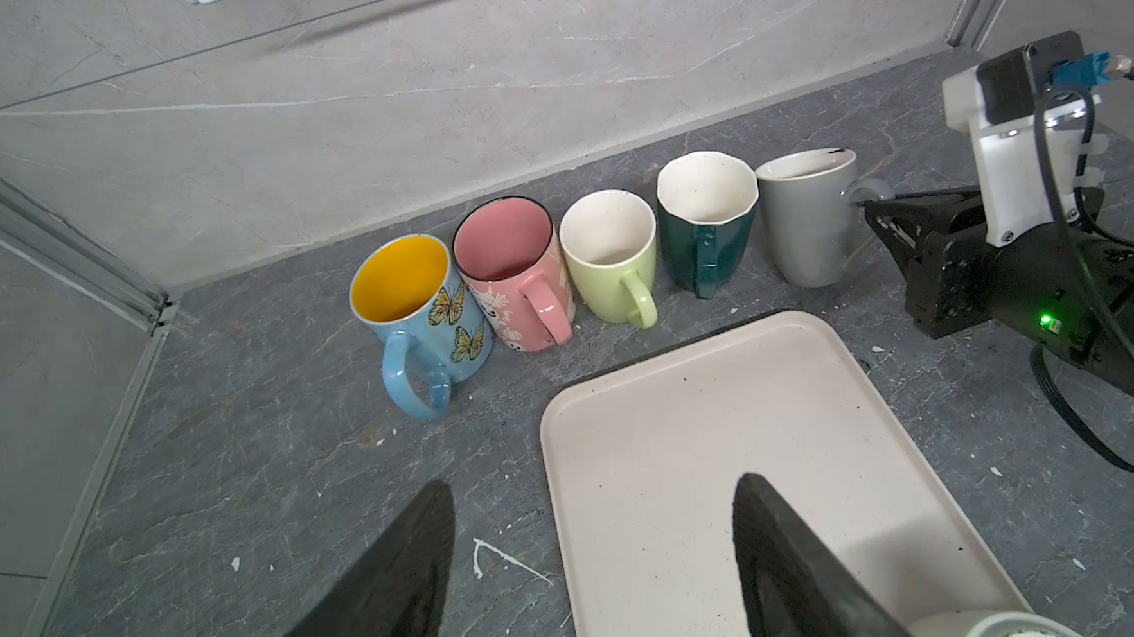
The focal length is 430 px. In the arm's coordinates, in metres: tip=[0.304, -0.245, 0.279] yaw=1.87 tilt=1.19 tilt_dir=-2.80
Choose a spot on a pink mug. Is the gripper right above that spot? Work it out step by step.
Pink mug: pixel (505, 244)
Going straight down, the gripper lands at: (639, 613)
Offset right in the image: about -0.101 m
Offset up in the image: about 0.250 m
Image right, in the arm's axes = (cos(yaw), sin(yaw)) = (cos(1.87), sin(1.87)) = (-0.295, 0.956)
Image up, in the arm's axes = (-sin(yaw), cos(yaw)) = (-0.956, -0.295)
Move = offset right * image right + offset up * image up = -0.101 * (-0.295, 0.956) + 0.250 * (-0.956, -0.295) = (-0.209, -0.170) m
New position = tip + move = (0.304, -0.245) + (-0.209, -0.170) = (0.095, -0.415) m
Distance to move = sqrt((-0.209)^2 + (-0.170)^2) = 0.269 m
Lined up (within 0.02 m)? 0.269 >= 0.02, so no
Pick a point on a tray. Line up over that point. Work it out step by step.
Tray: pixel (762, 400)
Going straight down, the gripper lands at: (639, 613)
Offset right in the image: about 0.114 m
Offset up in the image: about 0.132 m
Image right, in the arm's axes = (cos(yaw), sin(yaw)) = (cos(1.87), sin(1.87)) = (-0.295, 0.956)
Image up, in the arm's axes = (-sin(yaw), cos(yaw)) = (-0.956, -0.295)
Move = offset right * image right + offset up * image up = 0.114 * (-0.295, 0.956) + 0.132 * (-0.956, -0.295) = (-0.160, 0.070) m
New position = tip + move = (0.304, -0.245) + (-0.160, 0.070) = (0.144, -0.175) m
Distance to move = sqrt((-0.160)^2 + 0.070^2) = 0.175 m
Lined up before the move (within 0.02 m)? 0.175 >= 0.02, so no
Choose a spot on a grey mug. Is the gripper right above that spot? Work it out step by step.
Grey mug: pixel (814, 189)
Going straight down, the gripper lands at: (639, 613)
Offset right in the image: about 0.164 m
Offset up in the image: about 0.248 m
Image right, in the arm's axes = (cos(yaw), sin(yaw)) = (cos(1.87), sin(1.87)) = (-0.295, 0.956)
Image up, in the arm's axes = (-sin(yaw), cos(yaw)) = (-0.956, -0.295)
Move = offset right * image right + offset up * image up = 0.164 * (-0.295, 0.956) + 0.248 * (-0.956, -0.295) = (-0.285, 0.084) m
New position = tip + move = (0.304, -0.245) + (-0.285, 0.084) = (0.019, -0.161) m
Distance to move = sqrt((-0.285)^2 + 0.084^2) = 0.297 m
Lined up (within 0.02 m)? 0.297 >= 0.02, so no
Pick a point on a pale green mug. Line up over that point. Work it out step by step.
Pale green mug: pixel (608, 226)
Going straight down, the gripper lands at: (639, 613)
Offset right in the image: about -0.005 m
Offset up in the image: about 0.267 m
Image right, in the arm's axes = (cos(yaw), sin(yaw)) = (cos(1.87), sin(1.87)) = (-0.295, 0.956)
Image up, in the arm's axes = (-sin(yaw), cos(yaw)) = (-0.956, -0.295)
Move = offset right * image right + offset up * image up = -0.005 * (-0.295, 0.956) + 0.267 * (-0.956, -0.295) = (-0.254, -0.084) m
New position = tip + move = (0.304, -0.245) + (-0.254, -0.084) = (0.050, -0.329) m
Distance to move = sqrt((-0.254)^2 + (-0.084)^2) = 0.268 m
Lined up before the move (within 0.02 m)? 0.268 >= 0.02, so no
